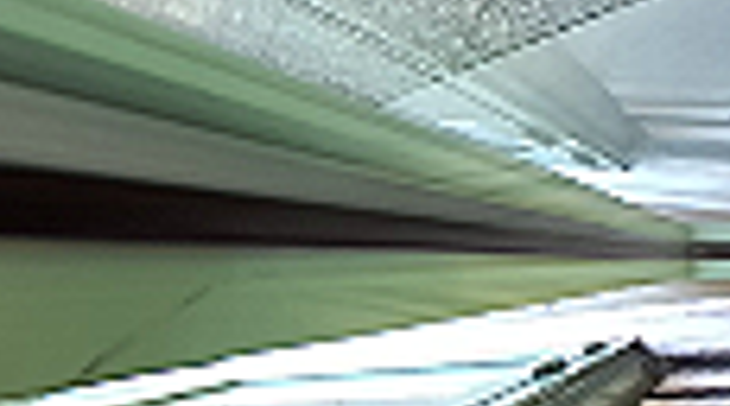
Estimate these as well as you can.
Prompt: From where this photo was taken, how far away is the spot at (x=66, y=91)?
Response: 13.5 centimetres.

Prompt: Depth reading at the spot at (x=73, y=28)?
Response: 13.5 centimetres.

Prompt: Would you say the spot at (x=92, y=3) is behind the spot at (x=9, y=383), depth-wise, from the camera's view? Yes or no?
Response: Yes.

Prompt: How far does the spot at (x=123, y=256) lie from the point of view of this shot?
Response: 13.9 centimetres.

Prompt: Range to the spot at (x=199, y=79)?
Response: 16.2 centimetres.

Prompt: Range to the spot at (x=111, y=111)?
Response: 14.2 centimetres.

